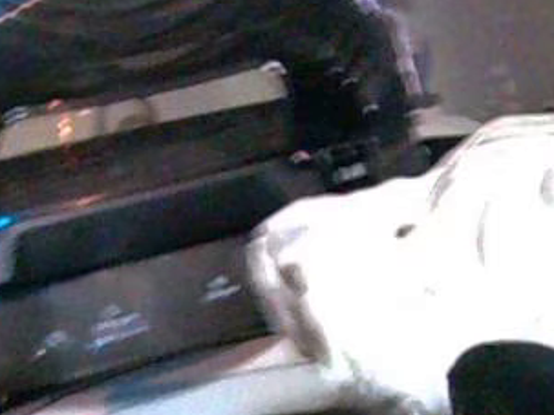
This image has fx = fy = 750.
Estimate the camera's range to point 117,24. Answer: 53.4 cm from the camera.
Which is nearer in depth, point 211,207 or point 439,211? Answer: It looks like point 439,211 is nearer.
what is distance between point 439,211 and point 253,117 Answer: roughly 34.9 cm
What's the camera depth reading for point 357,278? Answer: Around 27.6 cm.
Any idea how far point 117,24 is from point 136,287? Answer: Best guess: 19.5 cm.
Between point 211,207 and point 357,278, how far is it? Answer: About 32.3 cm apart.
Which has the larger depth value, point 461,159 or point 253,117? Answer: Point 253,117, by depth.
